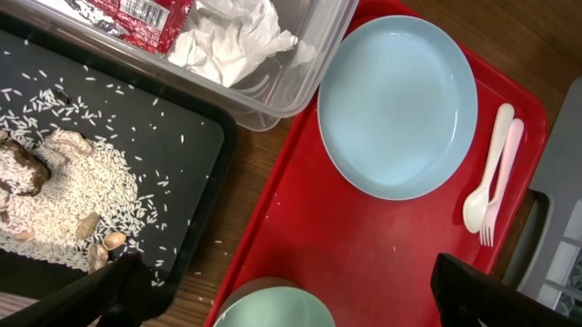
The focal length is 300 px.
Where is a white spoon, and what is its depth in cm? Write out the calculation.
Location: (477, 199)
Opposite edges: (468, 229), (505, 103)
Size in pixels = sqrt((505 - 468)^2 + (229 - 103)^2) = 131 px
True size: about 15.6 cm
Depth = focal length * true size / size in pixels = 300 * 15.6 / 131 = 35.7 cm
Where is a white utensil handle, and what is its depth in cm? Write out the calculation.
Location: (506, 113)
Opposite edges: (481, 185), (509, 104)
Size in pixels = sqrt((509 - 481)^2 + (185 - 104)^2) = 86 px
True size: about 10.2 cm
Depth = focal length * true size / size in pixels = 300 * 10.2 / 86 = 35.6 cm
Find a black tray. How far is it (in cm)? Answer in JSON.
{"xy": [31, 277], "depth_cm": 24.6}
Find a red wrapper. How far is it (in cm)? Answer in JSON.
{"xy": [152, 18], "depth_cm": 22.3}
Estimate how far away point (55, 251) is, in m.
0.25
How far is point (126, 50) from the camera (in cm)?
17.3
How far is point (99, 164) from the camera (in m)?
0.25
